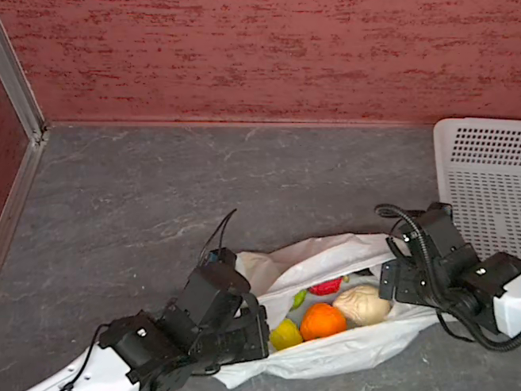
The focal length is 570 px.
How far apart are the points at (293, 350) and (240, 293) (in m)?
0.186
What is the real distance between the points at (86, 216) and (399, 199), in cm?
60.3
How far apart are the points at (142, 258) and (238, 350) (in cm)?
38.8
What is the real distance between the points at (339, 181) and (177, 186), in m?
0.322
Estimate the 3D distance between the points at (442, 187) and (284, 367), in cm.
42.5
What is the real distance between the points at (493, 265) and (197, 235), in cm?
59.4
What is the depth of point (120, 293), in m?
0.979
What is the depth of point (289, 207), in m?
1.107
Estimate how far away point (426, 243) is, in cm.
68.5
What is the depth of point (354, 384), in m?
0.889
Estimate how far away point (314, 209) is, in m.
1.104
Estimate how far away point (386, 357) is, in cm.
87.7
